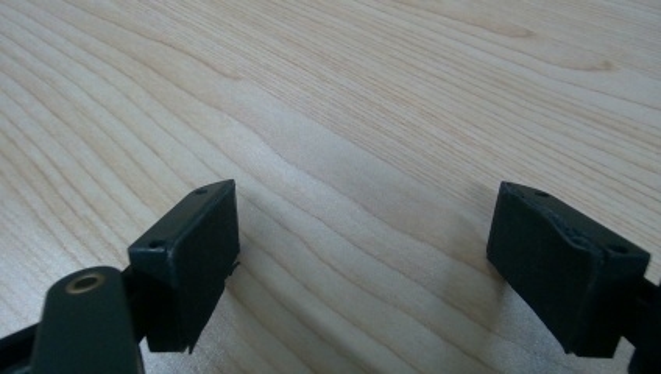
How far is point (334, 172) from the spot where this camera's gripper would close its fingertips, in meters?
0.014

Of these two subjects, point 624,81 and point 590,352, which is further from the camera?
point 624,81

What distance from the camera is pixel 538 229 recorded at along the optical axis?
7.2 centimetres

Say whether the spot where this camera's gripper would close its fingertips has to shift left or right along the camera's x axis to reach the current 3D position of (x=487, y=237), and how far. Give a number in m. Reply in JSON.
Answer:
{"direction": "right", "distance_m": 0.040}

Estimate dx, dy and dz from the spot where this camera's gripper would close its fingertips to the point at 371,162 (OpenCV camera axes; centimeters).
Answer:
(0.6, -1.5, 0.5)

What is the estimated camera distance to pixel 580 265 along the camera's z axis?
0.061 meters

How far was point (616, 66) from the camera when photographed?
13.8 cm

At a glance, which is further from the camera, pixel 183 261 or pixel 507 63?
pixel 507 63

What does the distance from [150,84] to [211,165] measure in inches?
1.94

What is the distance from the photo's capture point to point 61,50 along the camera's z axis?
14.5 centimetres

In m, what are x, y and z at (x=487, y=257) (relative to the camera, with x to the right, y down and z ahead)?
(0.047, 0.021, 0.101)

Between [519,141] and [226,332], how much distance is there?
0.378 ft

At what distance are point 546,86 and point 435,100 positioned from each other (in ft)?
0.150

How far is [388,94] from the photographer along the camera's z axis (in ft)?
0.432

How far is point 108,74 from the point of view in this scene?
0.139m

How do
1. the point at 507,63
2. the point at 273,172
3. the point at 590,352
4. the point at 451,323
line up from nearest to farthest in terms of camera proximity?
the point at 590,352 → the point at 451,323 → the point at 273,172 → the point at 507,63

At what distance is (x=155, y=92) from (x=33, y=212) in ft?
0.192

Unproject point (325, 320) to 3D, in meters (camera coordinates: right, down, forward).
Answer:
(-0.001, 0.037, 0.094)

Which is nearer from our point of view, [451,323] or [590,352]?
[590,352]

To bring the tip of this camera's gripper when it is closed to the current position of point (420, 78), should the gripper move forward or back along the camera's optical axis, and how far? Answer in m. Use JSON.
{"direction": "forward", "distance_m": 0.023}

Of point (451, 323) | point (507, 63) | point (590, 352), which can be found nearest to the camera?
point (590, 352)

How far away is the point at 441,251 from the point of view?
0.102 metres

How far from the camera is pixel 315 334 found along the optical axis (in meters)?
0.092

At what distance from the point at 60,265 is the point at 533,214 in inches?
5.13

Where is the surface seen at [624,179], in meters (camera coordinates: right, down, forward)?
(0.099, -0.002, 0.113)

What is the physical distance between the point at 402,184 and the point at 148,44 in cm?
12.5

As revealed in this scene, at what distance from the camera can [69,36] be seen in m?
0.150
